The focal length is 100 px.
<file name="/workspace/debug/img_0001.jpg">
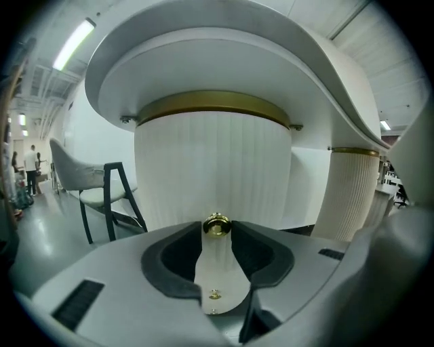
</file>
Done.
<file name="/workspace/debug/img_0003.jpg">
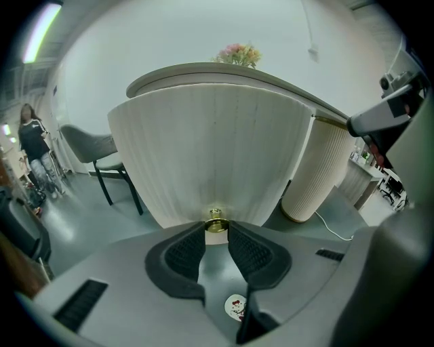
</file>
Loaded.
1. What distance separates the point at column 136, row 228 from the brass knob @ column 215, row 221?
0.934 meters
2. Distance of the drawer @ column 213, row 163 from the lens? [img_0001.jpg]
0.103 meters
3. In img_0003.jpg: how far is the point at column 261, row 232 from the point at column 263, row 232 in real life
0.002 meters
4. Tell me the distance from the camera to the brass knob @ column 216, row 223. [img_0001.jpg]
0.096 meters
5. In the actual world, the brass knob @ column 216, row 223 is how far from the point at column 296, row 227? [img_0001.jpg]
0.999 meters
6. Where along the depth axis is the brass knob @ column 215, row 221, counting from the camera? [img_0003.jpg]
0.100 meters
